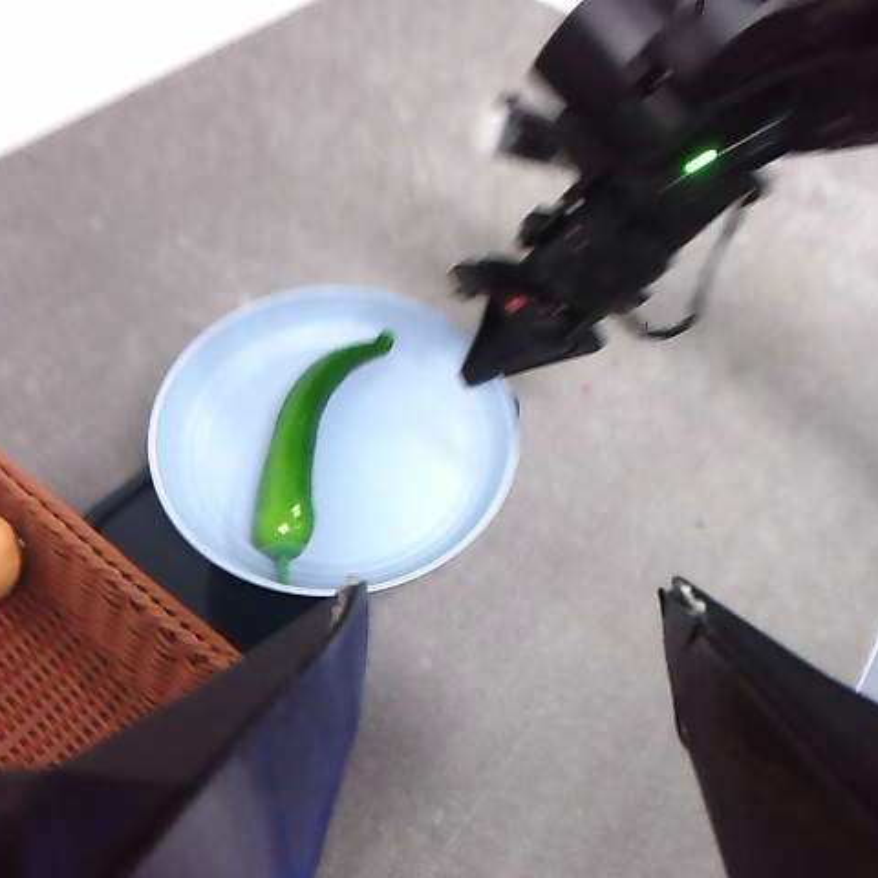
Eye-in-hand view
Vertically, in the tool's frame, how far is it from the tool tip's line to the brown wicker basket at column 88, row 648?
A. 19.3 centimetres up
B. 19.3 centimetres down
B.
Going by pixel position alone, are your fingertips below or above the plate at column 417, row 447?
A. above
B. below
B.
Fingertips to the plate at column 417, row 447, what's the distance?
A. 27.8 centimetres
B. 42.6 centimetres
B.
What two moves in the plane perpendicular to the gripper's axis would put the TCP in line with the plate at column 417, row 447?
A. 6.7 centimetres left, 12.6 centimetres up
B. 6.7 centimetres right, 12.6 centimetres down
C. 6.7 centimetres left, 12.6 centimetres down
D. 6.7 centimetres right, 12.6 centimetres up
C.
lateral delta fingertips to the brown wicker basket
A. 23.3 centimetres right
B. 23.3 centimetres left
B.
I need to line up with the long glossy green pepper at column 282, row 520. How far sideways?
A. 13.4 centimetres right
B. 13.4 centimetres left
B.
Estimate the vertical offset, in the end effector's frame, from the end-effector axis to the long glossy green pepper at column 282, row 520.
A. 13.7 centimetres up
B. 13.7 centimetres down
B.
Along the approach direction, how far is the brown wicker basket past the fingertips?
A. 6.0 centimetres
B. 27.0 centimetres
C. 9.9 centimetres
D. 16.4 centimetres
B.
